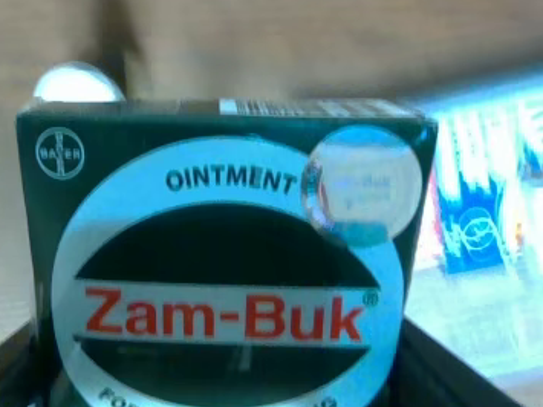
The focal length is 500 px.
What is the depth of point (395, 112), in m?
0.073
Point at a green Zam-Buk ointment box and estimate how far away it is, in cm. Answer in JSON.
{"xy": [225, 210], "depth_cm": 7.1}
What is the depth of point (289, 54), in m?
0.301
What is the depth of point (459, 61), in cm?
30.2
